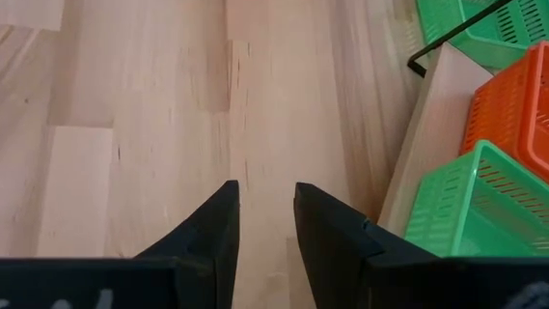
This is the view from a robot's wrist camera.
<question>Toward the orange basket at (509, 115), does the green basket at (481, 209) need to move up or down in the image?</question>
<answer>up</answer>
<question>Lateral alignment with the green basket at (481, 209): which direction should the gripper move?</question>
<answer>right</answer>
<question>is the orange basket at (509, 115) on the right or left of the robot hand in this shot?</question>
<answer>right</answer>
